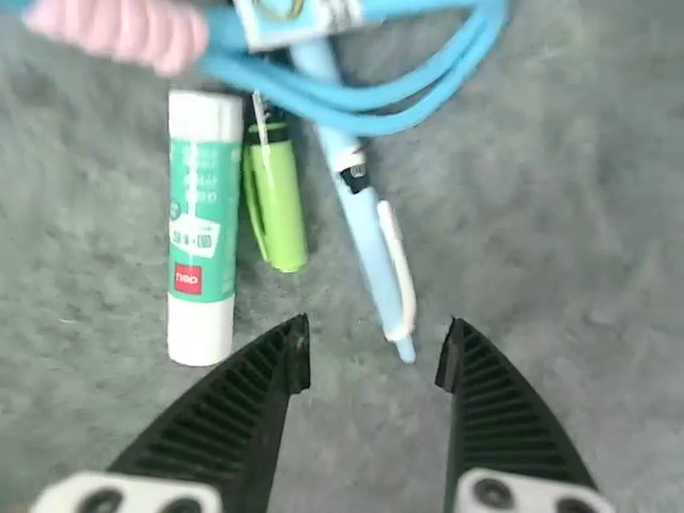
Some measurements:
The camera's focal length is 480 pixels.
Estimate depth: pixel 500,392. 0.103 metres
Which object has the greater depth, pixel 406,475 or pixel 231,268? pixel 406,475
What's the depth to pixel 247,263? 0.166 metres
Determine whether pixel 591,325 or pixel 289,98 is closer to the camera. pixel 289,98
So how far away from us is pixel 612,215 in this picture? 0.170 metres
Report the point-to-point distance between pixel 289,98 and pixel 406,475. 0.151 metres
So how far is pixel 612,215 from pixel 591,325? 0.042 metres
Give me the direct distance from pixel 231,268 to pixel 500,392. 0.090 metres
